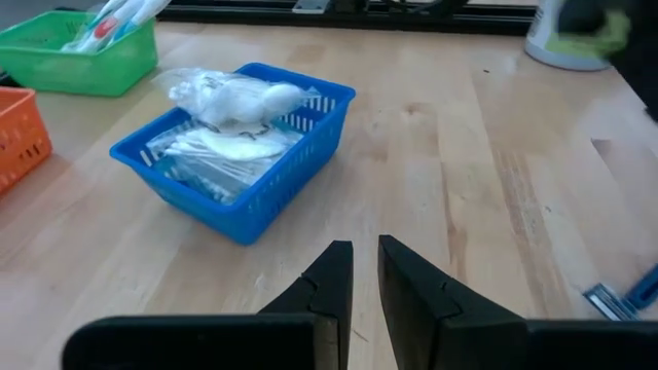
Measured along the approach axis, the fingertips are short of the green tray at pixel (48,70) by 283 millimetres.
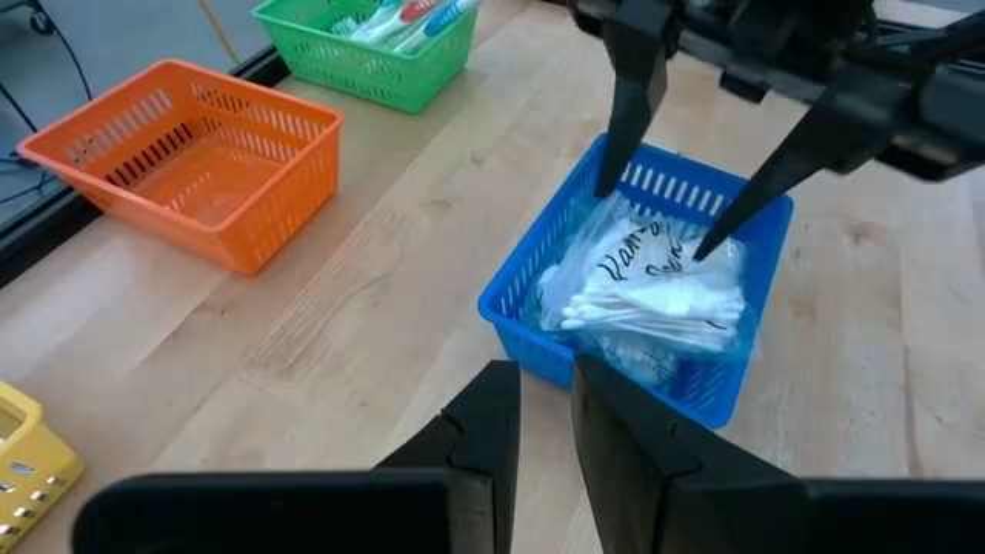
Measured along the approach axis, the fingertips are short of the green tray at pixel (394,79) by 304 millimetres.
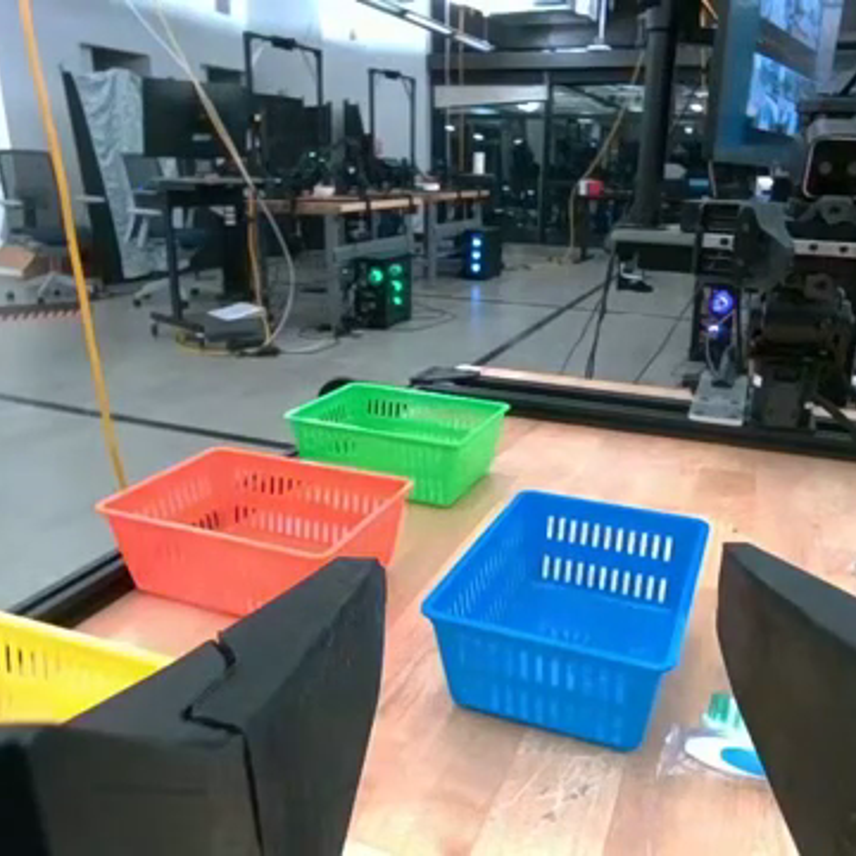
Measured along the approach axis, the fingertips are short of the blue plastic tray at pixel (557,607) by 289 millimetres.
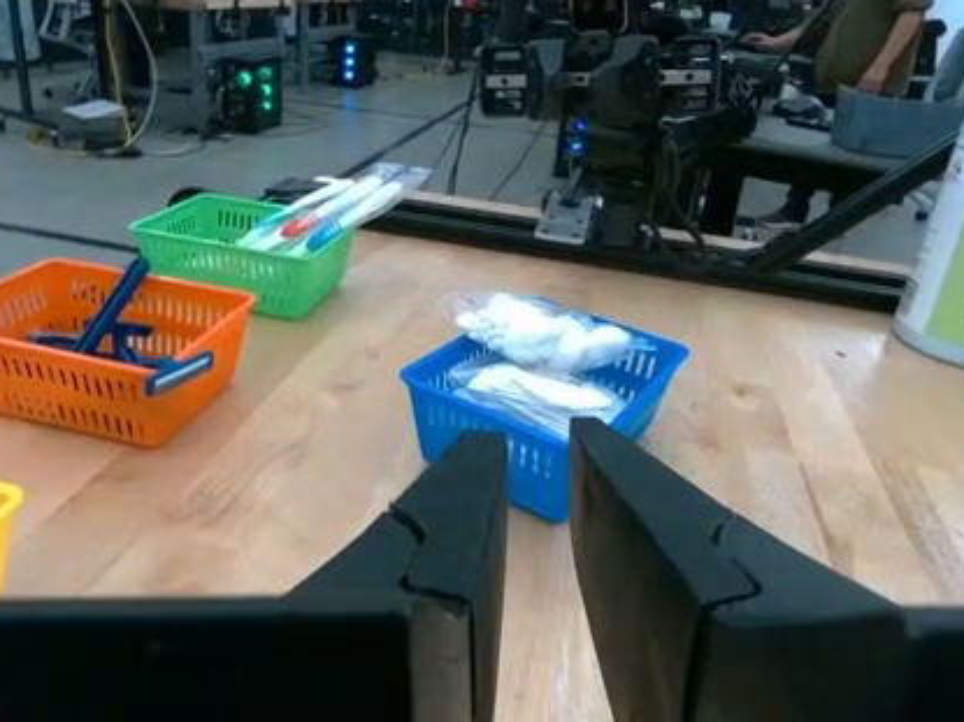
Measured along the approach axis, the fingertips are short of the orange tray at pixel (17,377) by 264 millimetres.
